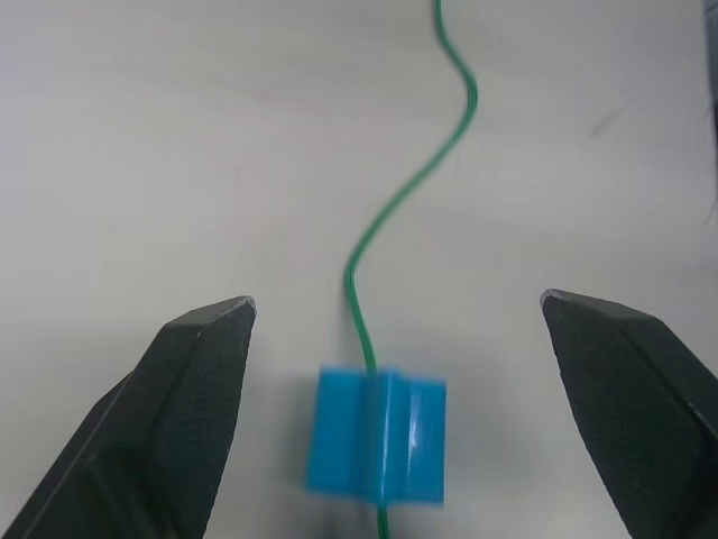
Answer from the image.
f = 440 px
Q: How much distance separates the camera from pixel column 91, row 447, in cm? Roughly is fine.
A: About 6 centimetres
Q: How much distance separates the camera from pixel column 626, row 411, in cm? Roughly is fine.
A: About 7 centimetres
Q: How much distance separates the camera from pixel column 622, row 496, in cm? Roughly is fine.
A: About 7 centimetres
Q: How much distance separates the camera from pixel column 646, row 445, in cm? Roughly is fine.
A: About 7 centimetres
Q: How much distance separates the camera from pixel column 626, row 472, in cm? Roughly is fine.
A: About 7 centimetres
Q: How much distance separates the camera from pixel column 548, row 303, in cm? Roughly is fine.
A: About 10 centimetres
